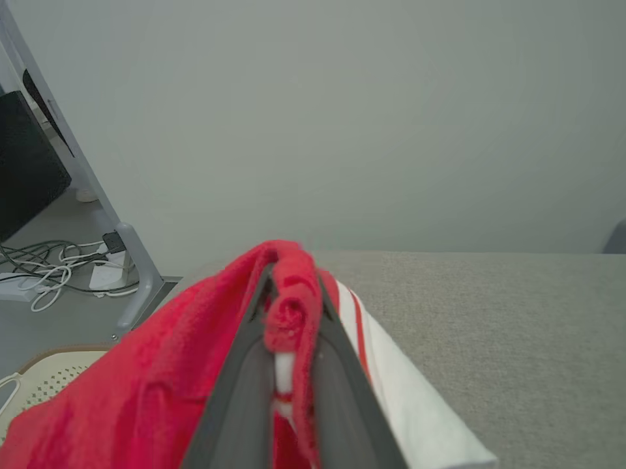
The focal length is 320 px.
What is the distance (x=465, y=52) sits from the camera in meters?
0.416

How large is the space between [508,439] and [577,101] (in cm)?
45.6

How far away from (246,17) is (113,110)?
0.283 metres

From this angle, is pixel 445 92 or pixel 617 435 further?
pixel 445 92

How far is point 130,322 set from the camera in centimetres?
70.1

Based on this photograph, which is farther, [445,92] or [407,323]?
[445,92]

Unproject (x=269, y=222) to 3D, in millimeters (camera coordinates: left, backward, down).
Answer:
(84, -618, -23)

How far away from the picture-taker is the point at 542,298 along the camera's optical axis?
0.839ft

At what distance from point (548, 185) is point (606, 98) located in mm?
131

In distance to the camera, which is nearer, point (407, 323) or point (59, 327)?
point (407, 323)

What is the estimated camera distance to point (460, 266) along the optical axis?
0.302 m

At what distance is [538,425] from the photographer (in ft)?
0.571

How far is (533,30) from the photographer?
392 mm

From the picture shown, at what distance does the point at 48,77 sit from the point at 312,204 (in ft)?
1.626

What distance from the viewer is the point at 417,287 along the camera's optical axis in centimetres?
28.1

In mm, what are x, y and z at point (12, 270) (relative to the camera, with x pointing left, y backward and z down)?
(952, -928, 113)

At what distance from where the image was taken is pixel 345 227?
0.597 metres

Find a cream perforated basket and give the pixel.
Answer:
(31, 384)
